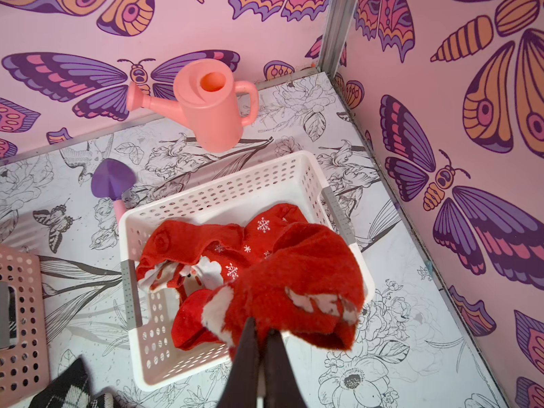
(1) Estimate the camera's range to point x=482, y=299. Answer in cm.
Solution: I'd say 34.6 cm.
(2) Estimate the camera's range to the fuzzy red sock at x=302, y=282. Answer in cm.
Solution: 9.1 cm.
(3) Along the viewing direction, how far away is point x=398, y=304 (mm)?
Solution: Roughly 357 mm from the viewpoint.
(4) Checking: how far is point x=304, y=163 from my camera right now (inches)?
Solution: 14.3 in from the camera.
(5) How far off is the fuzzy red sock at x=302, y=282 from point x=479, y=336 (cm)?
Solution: Best guess: 44.4 cm.
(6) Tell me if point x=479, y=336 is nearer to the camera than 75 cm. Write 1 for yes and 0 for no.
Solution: 1
